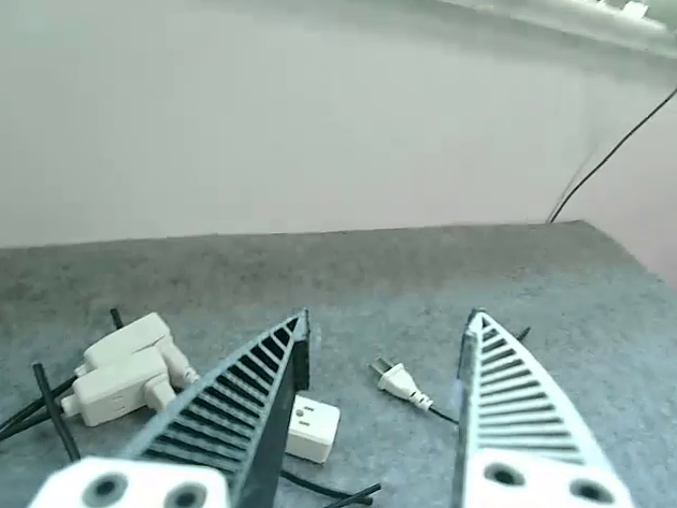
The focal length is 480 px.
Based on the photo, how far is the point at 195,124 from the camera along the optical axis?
0.452 meters

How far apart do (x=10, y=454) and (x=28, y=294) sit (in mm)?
163

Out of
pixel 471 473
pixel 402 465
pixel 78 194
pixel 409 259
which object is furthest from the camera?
pixel 409 259

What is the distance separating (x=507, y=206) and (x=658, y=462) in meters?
0.357

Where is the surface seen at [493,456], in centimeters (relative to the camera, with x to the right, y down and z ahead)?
(2.5, 3.3, 7.8)

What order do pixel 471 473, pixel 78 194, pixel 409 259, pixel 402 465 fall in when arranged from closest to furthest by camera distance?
1. pixel 471 473
2. pixel 402 465
3. pixel 78 194
4. pixel 409 259

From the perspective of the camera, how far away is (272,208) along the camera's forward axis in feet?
1.768

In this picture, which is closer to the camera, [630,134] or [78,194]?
[78,194]

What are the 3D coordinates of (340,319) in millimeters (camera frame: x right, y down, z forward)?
(2, 64, 474)

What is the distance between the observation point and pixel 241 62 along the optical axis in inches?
16.92

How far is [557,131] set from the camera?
24.01 inches

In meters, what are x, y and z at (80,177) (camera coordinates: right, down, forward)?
(-0.240, -0.071, 0.453)

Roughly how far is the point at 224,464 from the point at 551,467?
5.5 cm

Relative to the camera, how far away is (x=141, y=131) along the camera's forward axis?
0.443m

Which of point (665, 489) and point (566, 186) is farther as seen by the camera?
point (566, 186)

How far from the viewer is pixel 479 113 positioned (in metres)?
0.554

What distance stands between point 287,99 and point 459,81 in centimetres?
19.1

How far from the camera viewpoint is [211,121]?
0.454 metres

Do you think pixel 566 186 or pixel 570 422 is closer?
pixel 570 422

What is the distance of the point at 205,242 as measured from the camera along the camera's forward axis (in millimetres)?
546

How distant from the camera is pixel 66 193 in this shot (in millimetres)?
459

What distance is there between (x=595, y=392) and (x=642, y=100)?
1.315 feet

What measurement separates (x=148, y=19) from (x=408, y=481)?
1.323 ft
